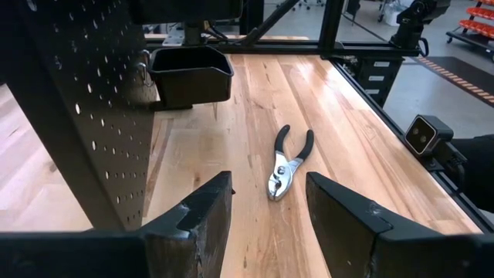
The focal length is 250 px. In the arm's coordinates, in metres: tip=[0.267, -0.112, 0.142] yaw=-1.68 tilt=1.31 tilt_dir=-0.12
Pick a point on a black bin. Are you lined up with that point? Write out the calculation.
Black bin: pixel (189, 73)
Where the gripper would land if lowered vertically: below the picture
Gap right in the picture ≈ -0.084 m
Gap up in the picture ≈ 0.228 m
Picture right, in the arm's axes = (cos(yaw), sin(yaw)) = (cos(-1.68), sin(-1.68)) = (-0.109, -0.994)
Picture up, in the arm's axes = (-sin(yaw), cos(yaw)) = (0.994, -0.109)
Move = gap right * picture right + gap up * picture up = -0.084 * (-0.109, -0.994) + 0.228 * (0.994, -0.109) = (0.236, 0.059) m
Goal = tip + move = (0.267, -0.112) + (0.236, 0.059) = (0.503, -0.053) m
Distance to move = sqrt(0.236^2 + 0.059^2) = 0.243 m
Lined up (within 0.02 m)? 0.243 >= 0.02, so no
